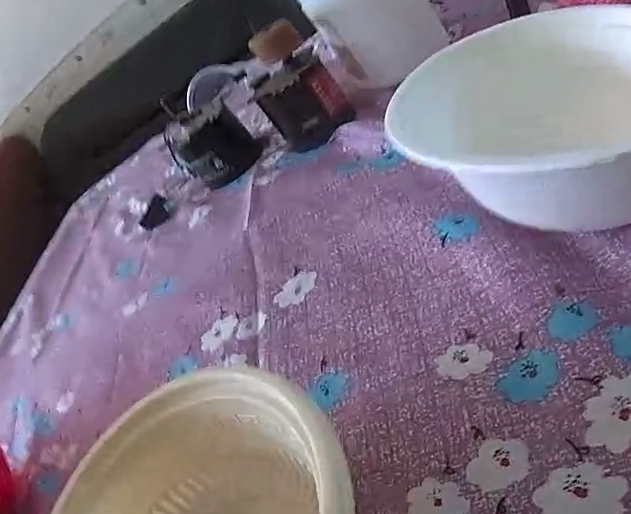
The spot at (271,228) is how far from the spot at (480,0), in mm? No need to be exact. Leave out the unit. 312
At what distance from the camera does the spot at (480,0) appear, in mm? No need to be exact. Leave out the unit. 466
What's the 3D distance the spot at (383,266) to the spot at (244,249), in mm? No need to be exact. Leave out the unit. 115
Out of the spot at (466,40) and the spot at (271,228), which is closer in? spot at (466,40)
